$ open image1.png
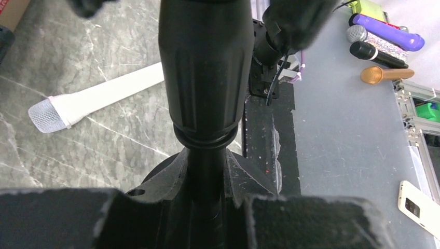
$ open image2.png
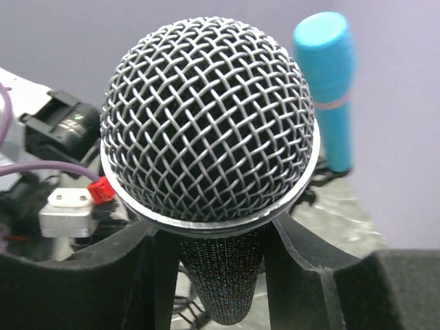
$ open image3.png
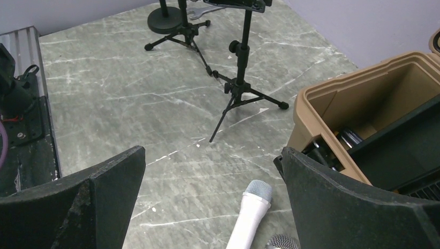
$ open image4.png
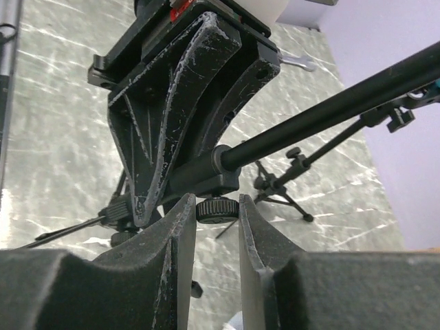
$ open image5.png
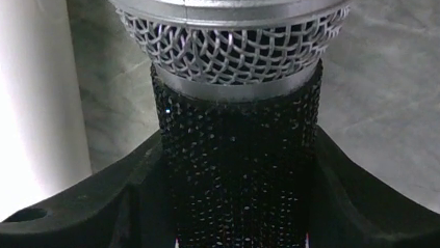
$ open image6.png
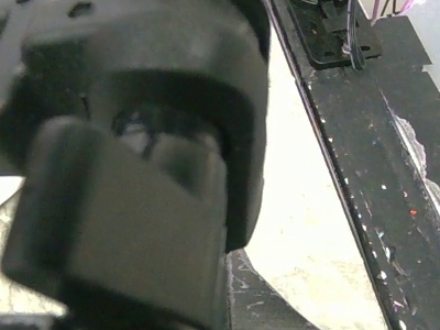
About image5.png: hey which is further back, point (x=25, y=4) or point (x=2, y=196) point (x=2, y=196)
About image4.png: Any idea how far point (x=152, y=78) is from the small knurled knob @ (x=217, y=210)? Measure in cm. 8.2
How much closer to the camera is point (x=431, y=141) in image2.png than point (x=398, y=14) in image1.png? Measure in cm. 28.4
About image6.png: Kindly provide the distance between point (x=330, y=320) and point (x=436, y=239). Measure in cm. 10.6
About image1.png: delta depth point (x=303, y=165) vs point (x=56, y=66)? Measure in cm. 10.8
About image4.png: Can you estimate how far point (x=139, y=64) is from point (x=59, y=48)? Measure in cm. 45.8
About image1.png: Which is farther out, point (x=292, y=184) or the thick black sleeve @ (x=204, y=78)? point (x=292, y=184)
